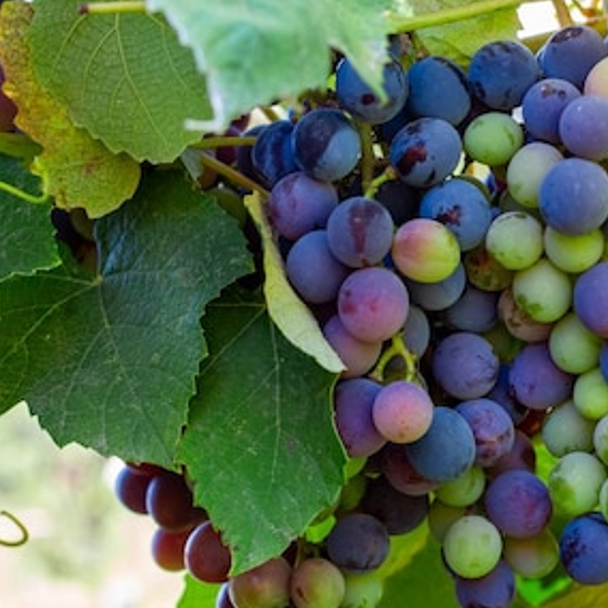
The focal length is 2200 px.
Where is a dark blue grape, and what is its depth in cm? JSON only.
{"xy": [576, 195], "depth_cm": 45.1}
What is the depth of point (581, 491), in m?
0.467
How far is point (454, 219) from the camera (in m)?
0.458
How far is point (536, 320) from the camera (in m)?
0.468
